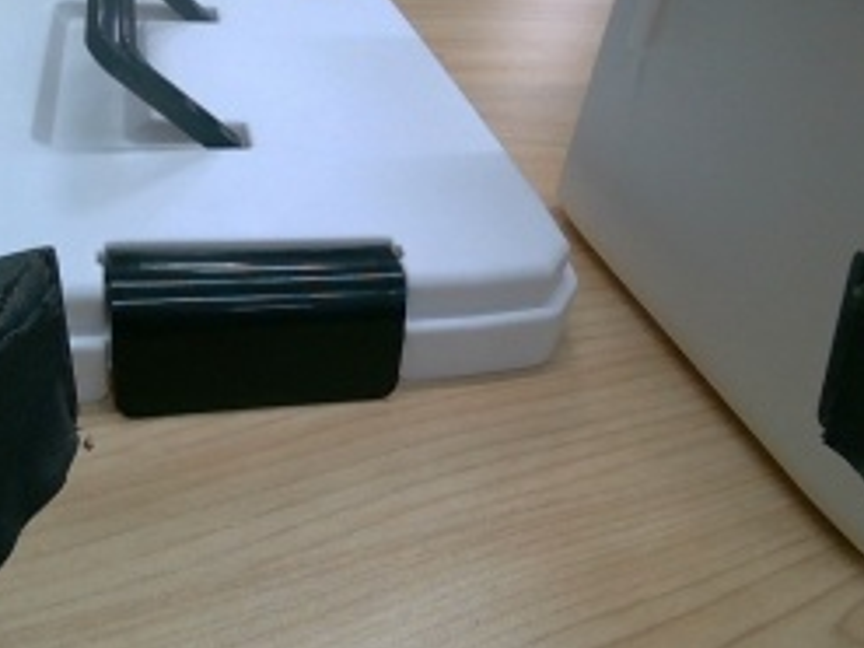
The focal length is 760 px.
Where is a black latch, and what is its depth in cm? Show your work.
Pixel: (260, 320)
Opposite edges: (114, 333), (404, 312)
Size in pixels = sqrt((404 - 114)^2 + (333 - 312)^2) = 291 px
Physical size ≈ 6.4 cm
Depth = focal length * physical size / size in pixels = 760 * 6.4 / 291 = 16.7 cm
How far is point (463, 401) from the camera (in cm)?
18.9
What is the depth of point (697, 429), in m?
0.194
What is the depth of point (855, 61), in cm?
15.8
